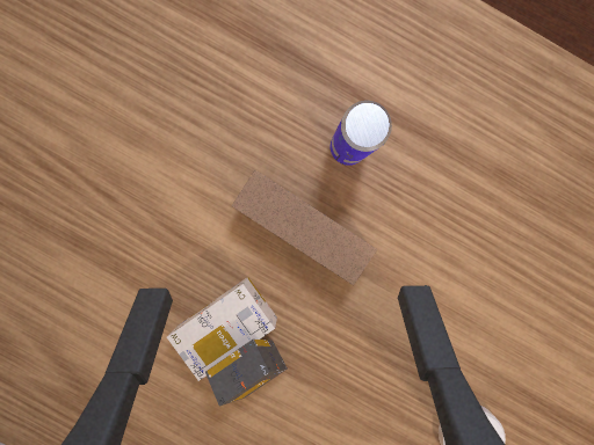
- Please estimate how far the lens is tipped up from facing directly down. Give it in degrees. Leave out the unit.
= 3
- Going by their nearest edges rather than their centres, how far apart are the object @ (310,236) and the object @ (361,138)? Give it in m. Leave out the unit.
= 0.07
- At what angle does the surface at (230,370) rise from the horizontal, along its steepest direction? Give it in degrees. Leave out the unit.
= 28
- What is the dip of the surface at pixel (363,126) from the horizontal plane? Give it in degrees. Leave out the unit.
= 0
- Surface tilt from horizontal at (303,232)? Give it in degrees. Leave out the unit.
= 0
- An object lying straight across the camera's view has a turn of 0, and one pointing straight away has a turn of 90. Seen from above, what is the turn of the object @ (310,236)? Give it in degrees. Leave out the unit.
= 33
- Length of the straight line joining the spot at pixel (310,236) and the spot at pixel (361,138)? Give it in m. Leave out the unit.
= 0.14
